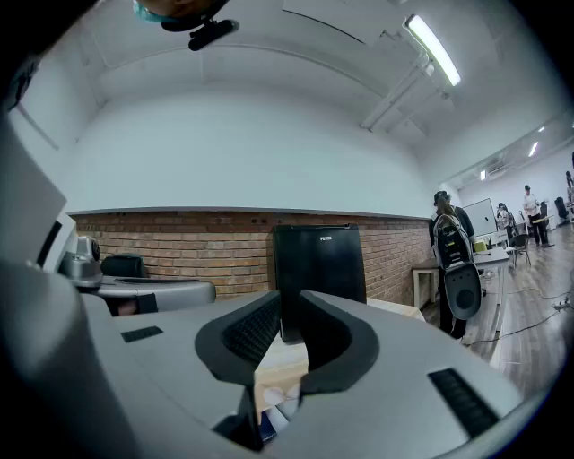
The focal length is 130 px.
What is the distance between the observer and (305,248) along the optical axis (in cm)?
52.9

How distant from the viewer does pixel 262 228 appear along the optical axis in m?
0.987

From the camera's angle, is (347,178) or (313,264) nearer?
(313,264)

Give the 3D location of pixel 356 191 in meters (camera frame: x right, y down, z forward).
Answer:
(0.648, -0.309, 1.194)

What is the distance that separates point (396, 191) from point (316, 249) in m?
1.662

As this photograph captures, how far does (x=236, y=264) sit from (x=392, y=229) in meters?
1.712

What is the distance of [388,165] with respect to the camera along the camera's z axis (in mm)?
1545

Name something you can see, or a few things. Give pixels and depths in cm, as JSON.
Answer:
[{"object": "brick wall", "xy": [178, 247], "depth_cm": 78.0}]

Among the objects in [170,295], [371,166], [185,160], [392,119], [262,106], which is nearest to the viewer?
[170,295]

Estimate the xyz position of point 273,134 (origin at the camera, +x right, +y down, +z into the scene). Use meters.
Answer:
(-0.127, -0.797, 1.071)

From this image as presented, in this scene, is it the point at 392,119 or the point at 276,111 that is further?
the point at 392,119

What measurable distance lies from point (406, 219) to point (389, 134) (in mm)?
1620

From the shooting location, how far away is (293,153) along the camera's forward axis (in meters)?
1.076

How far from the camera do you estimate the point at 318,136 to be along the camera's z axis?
4.045ft

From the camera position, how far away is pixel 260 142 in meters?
1.007

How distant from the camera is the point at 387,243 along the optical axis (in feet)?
4.332

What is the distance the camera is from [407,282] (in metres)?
1.290

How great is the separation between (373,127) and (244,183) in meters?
2.100
